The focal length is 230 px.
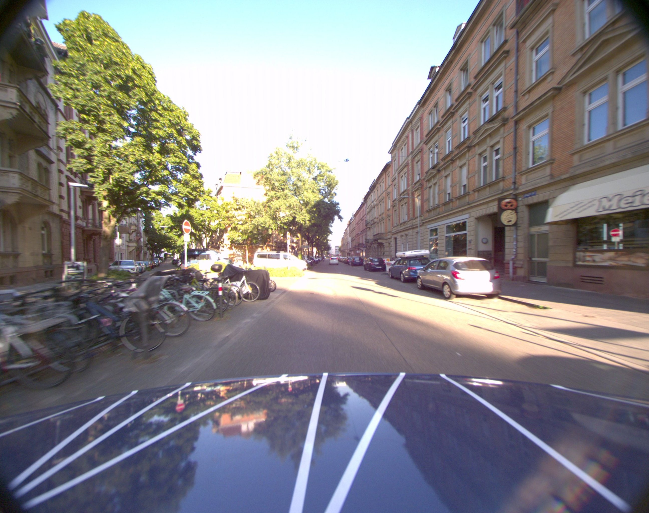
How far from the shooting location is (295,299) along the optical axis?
29.7ft

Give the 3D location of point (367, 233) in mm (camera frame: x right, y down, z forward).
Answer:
(10098, -6111, 54954)

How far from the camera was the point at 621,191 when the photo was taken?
6.26m

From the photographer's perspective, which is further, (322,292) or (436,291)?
(322,292)

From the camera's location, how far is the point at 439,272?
8942 millimetres

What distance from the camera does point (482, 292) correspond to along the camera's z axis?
757cm

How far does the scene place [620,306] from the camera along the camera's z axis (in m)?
6.55

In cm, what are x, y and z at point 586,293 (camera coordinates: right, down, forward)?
(935, 125, 818)

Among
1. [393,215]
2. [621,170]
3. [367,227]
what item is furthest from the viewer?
[367,227]

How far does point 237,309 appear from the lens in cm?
738

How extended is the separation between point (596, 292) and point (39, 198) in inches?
985

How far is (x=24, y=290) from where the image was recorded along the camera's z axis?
11399 mm

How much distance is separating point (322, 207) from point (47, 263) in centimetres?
2138

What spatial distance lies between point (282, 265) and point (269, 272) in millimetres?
3619

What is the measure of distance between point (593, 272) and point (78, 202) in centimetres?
3409

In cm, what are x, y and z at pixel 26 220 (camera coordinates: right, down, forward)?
(-1598, -208, 1219)

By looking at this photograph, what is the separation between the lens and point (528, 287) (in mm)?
10357

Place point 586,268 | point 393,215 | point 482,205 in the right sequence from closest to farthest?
point 586,268
point 482,205
point 393,215

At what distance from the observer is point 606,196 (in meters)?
6.62

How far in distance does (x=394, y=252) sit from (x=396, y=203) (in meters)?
6.79

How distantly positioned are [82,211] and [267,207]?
17121mm

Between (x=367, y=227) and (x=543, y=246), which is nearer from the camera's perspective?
(x=543, y=246)

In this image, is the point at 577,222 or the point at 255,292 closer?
the point at 255,292
